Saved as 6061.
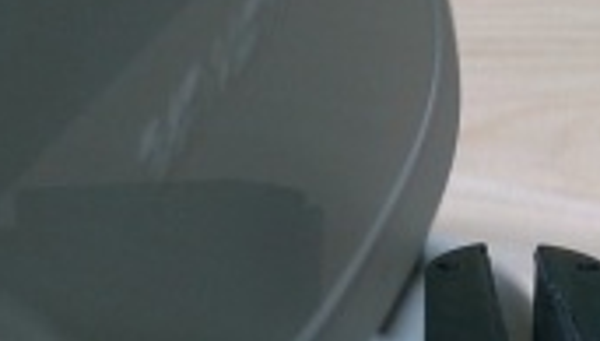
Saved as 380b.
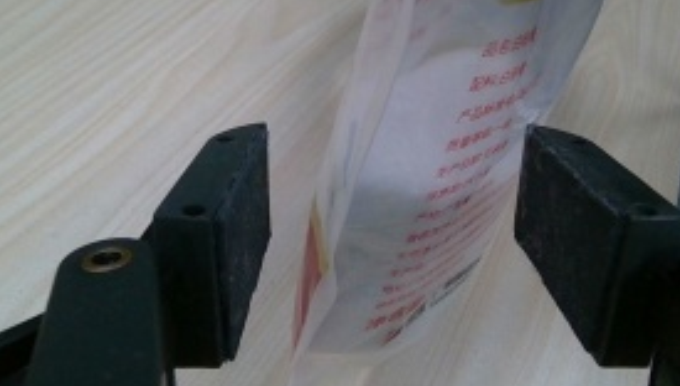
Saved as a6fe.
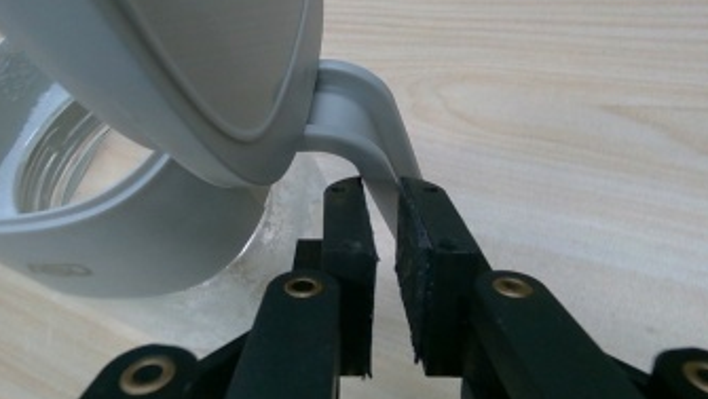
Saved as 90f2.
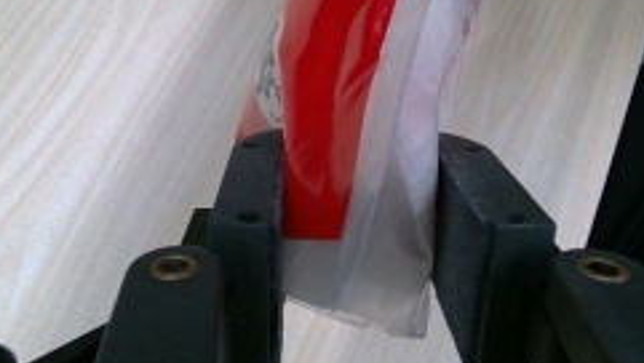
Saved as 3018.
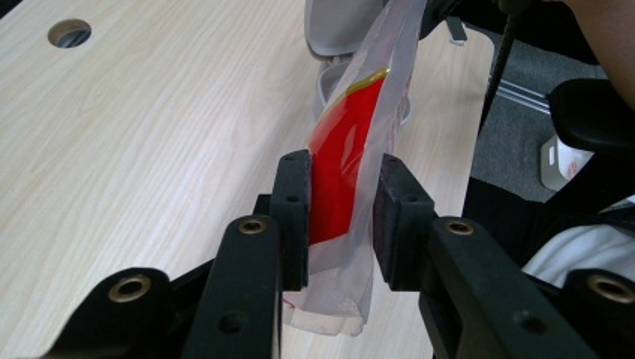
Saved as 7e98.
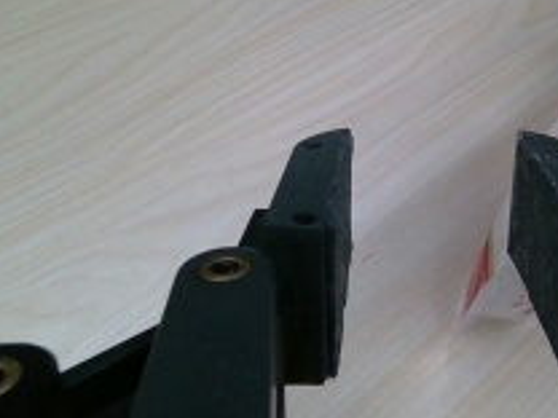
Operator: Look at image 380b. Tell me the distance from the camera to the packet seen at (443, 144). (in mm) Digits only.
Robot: 108
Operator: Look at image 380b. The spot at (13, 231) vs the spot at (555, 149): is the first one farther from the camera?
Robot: Yep.
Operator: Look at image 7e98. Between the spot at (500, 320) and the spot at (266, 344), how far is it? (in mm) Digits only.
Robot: 210
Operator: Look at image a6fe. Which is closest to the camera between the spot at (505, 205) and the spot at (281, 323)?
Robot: spot at (281, 323)
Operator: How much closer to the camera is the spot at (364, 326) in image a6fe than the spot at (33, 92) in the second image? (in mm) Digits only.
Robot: 188
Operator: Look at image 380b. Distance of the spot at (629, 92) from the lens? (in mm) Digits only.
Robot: 335
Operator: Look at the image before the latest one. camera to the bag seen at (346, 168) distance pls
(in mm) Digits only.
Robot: 103
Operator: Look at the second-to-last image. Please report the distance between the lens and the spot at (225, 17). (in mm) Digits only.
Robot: 438
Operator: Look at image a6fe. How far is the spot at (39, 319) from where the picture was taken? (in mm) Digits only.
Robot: 200
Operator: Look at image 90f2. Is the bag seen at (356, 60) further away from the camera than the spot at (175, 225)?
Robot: Nope.
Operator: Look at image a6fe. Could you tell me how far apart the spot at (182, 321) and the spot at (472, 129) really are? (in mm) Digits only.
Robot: 144
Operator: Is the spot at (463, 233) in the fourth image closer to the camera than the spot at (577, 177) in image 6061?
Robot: Yep.
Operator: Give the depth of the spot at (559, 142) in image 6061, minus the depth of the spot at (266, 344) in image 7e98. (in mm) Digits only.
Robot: 181
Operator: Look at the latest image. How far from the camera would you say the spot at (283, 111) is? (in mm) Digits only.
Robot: 317
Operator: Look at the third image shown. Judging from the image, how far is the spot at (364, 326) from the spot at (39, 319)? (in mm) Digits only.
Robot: 188
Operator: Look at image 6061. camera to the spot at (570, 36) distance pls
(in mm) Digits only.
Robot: 277
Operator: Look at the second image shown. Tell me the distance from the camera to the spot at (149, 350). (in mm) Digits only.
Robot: 58
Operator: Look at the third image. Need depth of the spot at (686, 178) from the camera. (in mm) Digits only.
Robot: 167
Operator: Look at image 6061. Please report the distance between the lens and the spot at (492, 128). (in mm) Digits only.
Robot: 264
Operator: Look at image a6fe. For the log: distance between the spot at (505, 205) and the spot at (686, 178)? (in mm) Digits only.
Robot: 62
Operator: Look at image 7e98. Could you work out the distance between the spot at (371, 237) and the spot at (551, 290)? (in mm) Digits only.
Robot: 186
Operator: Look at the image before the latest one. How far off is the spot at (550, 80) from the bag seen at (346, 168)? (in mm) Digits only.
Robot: 1583
